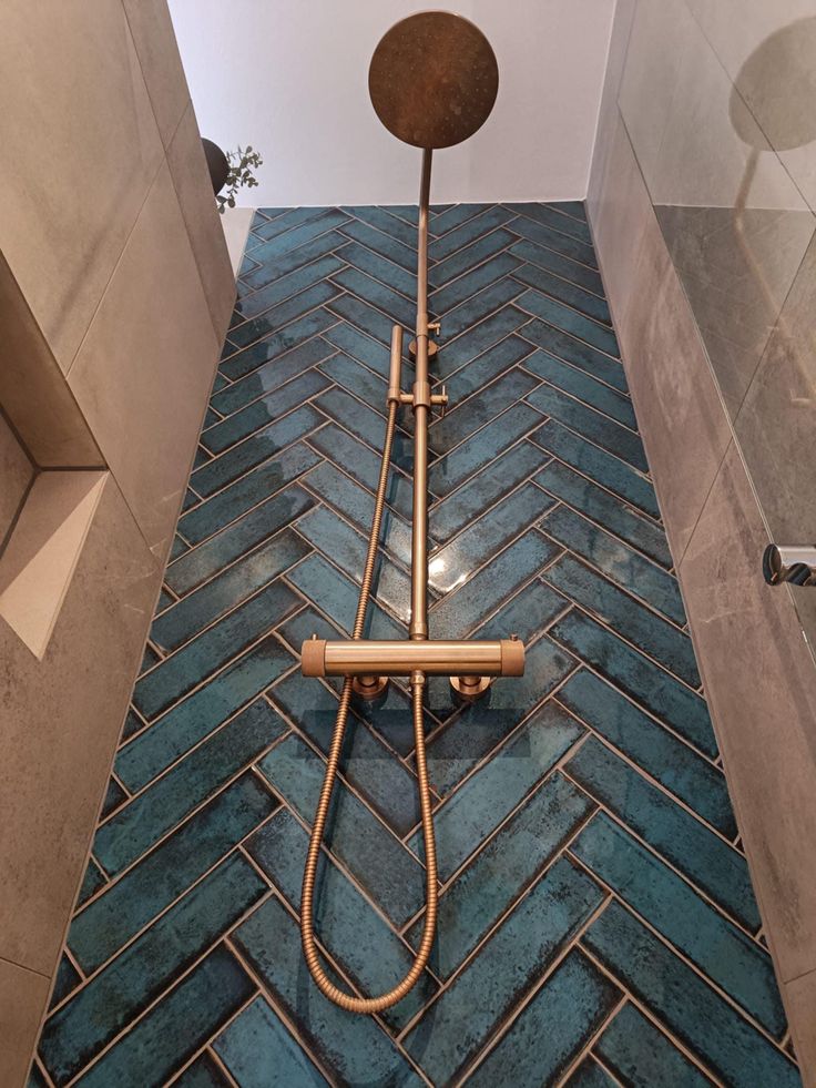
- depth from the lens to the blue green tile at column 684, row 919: 1.17 m
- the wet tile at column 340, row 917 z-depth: 1.18 m
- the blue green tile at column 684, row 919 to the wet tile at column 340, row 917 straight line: 0.40 m
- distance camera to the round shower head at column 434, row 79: 1.58 m
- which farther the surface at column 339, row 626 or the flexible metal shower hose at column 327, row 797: the surface at column 339, row 626
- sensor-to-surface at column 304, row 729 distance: 1.34 m
